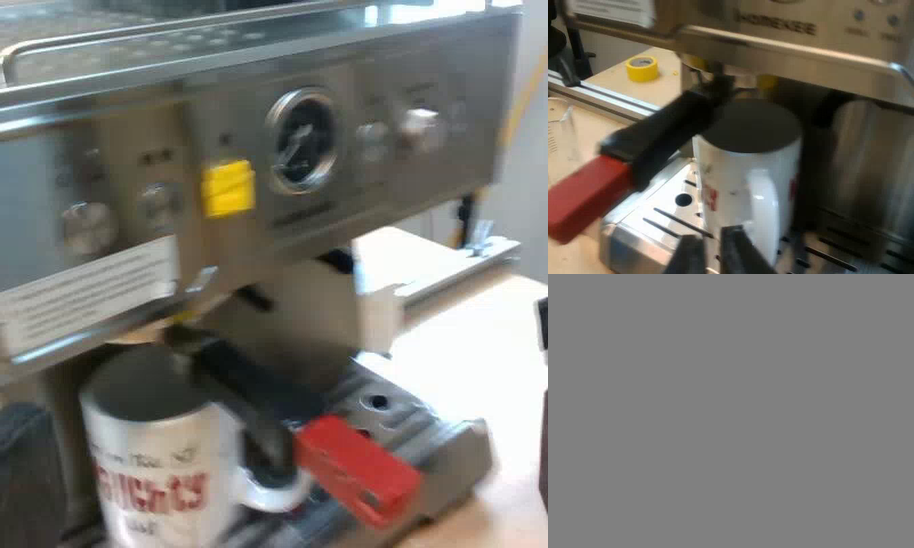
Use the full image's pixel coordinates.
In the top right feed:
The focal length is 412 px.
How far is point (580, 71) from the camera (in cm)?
97.6
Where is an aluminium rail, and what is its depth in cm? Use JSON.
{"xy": [582, 91], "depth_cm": 65.0}
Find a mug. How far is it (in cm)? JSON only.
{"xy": [748, 168], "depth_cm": 28.7}
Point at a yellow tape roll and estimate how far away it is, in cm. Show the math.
Location: (642, 67)
Endpoints: (626, 69), (659, 69)
Apparent size = 659 - 626 = 33 px
Real size ≈ 5.8 cm
Distance from the camera = focal length * real size / apparent size = 412 * 5.8 / 33 = 72.4 cm
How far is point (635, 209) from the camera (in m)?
0.383
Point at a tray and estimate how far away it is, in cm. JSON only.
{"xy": [660, 233], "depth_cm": 35.7}
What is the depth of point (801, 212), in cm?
37.3
